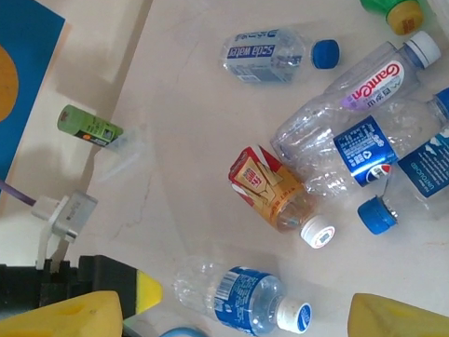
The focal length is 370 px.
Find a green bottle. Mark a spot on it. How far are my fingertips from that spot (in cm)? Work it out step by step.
Where the fingertips would meet: pixel (235, 310), depth ≈ 9.4 cm
Green bottle: pixel (77, 123), depth ≈ 64.2 cm
Forward = object depth − fingertip depth = 64.2 − 9.4 = 54.8 cm
Right of the fingertips ≈ -27.0 cm
Down from the fingertips ≈ -13.3 cm
Total distance = √(forward² + right² + down²) = √(54.8² + (-27.0)² + (-13.3)²) = 62.5 cm
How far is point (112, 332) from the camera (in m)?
0.089
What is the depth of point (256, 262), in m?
0.430
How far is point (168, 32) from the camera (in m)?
0.713
